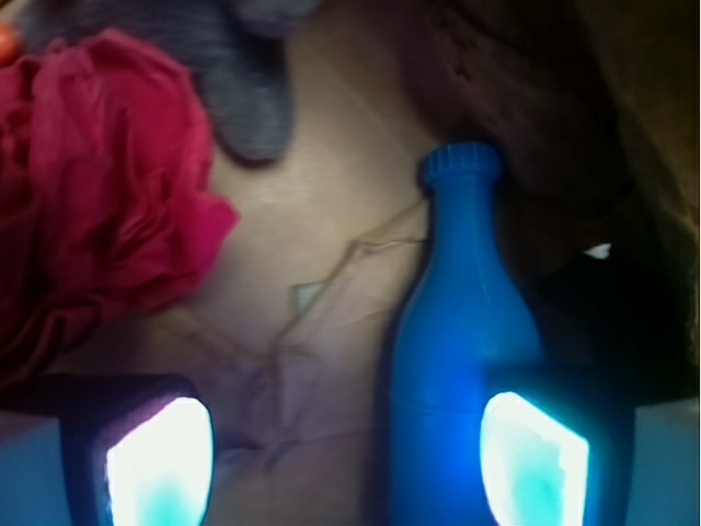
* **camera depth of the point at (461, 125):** 4 inches
